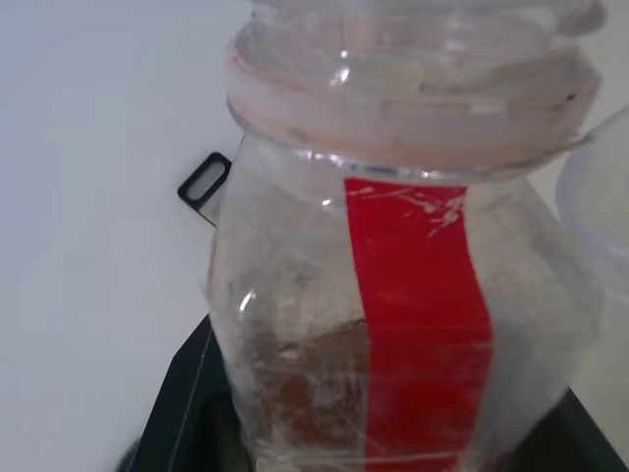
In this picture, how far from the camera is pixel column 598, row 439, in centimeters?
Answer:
6.5 centimeters
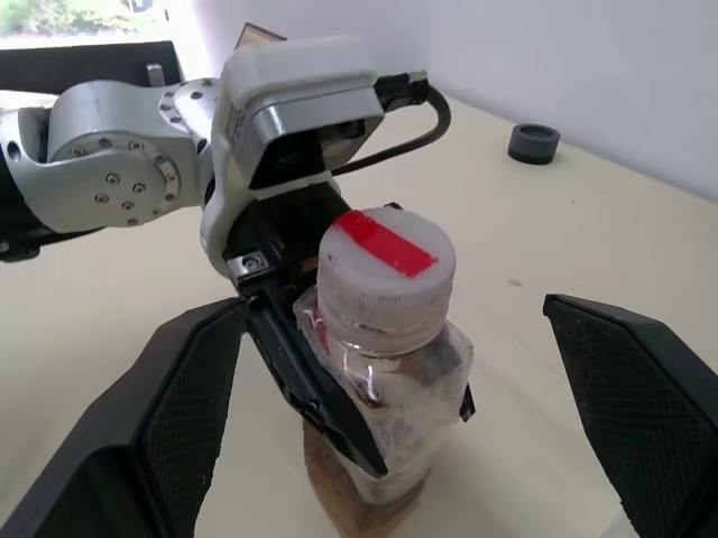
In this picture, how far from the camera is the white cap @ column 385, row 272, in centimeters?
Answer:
11.8 centimeters
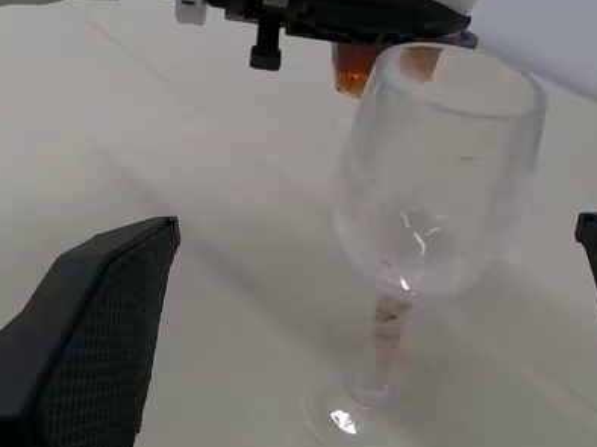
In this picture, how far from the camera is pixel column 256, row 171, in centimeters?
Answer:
42.8 centimeters
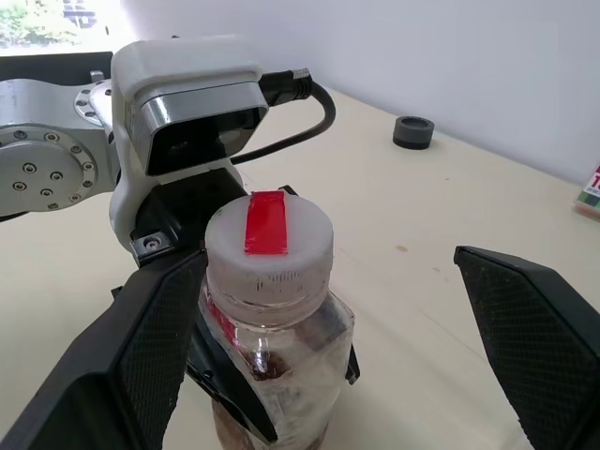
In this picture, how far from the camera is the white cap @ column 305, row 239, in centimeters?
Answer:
10.8 centimeters
